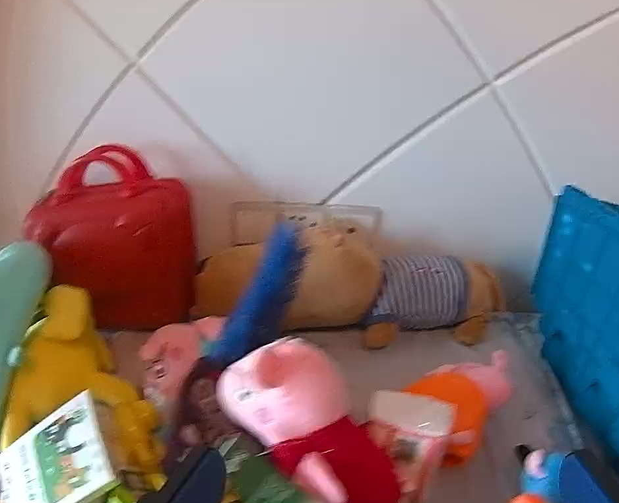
The point at (x=376, y=160) sits 0.673 m from the camera.
The point at (x=613, y=381) lies at roughly 0.364 m from the camera.
From where the picture was taken, the point at (x=550, y=35) is about 0.560 m away.
In this image, the depth of the point at (x=264, y=394) is roughly 0.313 m.
The real-world distance between the point at (x=229, y=298) and the point at (x=613, y=381) is approximately 0.533 m.
The camera depth at the point at (x=229, y=298) is 0.590 m.
The range from the camera to the point at (x=144, y=177) is 0.604 m.
The camera is separated from the point at (x=307, y=208) by 0.704 m.
